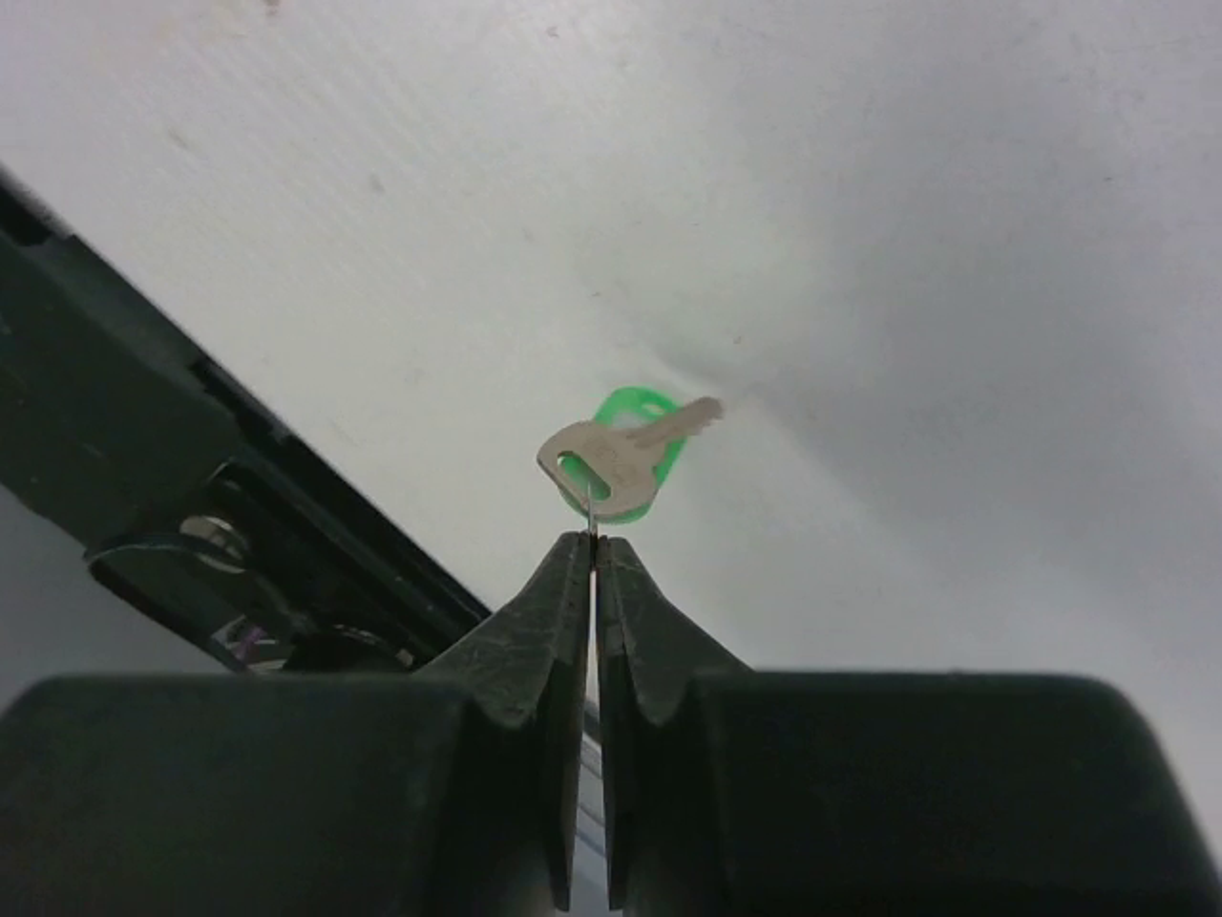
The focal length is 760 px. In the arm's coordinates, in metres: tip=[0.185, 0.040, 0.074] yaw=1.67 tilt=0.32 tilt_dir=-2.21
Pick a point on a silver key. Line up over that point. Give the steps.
Silver key: at (625, 457)
Going straight down, the gripper lands at: (621, 470)
Error right in the image ≈ 0.000 m
Error up in the image ≈ 0.000 m
Image right, in the arm's axes = (cos(yaw), sin(yaw)) = (cos(1.67), sin(1.67)) = (-0.099, 0.995)
Image up, in the arm's axes = (-sin(yaw), cos(yaw)) = (-0.995, -0.099)
Move = error right × image right + error up × image up = 0.000 × (-0.099, 0.995) + 0.000 × (-0.995, -0.099) = (0.000, 0.000) m
New position = tip + move = (0.185, 0.040) + (0.000, 0.000) = (0.185, 0.040) m
Distance to move = √(0.000² + 0.000²) = 0.000 m
Lined up to begin with (within 0.02 m)? 0.000 < 0.02, so yes
